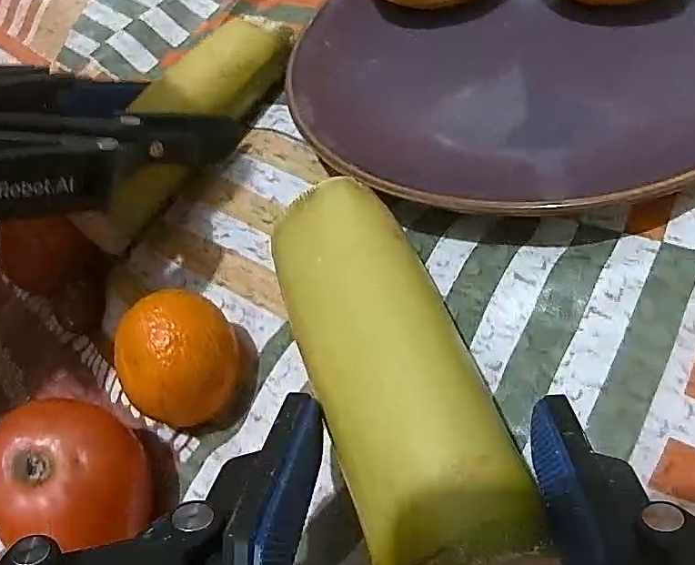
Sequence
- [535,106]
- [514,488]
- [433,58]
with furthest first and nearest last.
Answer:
[433,58]
[535,106]
[514,488]

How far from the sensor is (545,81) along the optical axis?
0.171m

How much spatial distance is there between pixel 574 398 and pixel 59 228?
0.191 m

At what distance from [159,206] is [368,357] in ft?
0.409

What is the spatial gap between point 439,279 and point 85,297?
13.2 centimetres

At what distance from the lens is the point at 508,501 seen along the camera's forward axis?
0.088 m

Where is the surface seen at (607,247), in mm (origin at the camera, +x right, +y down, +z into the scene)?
(67, -9, 135)

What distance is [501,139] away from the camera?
0.163 metres

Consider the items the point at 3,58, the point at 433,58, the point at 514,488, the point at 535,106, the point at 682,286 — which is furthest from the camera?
the point at 3,58

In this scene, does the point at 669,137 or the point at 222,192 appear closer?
the point at 669,137

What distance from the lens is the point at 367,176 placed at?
16.3cm

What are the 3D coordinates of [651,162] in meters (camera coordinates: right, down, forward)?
(0.080, -0.032, 0.131)

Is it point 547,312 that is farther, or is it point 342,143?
point 342,143

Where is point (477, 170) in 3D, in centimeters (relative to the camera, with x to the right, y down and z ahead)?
(3.7, -3.2, 15.8)

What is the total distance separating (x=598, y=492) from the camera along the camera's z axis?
0.250 feet

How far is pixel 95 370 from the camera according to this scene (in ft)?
0.585

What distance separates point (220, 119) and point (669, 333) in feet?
0.534

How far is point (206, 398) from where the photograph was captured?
0.142m

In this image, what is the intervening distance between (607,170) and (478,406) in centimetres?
7.8

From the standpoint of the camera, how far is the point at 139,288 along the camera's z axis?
0.191 meters

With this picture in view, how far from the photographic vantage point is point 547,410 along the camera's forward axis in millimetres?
100
